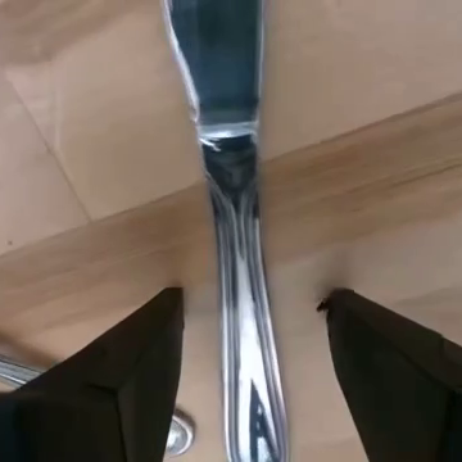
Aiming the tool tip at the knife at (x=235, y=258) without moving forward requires 5 mm to the left and 16 mm up.
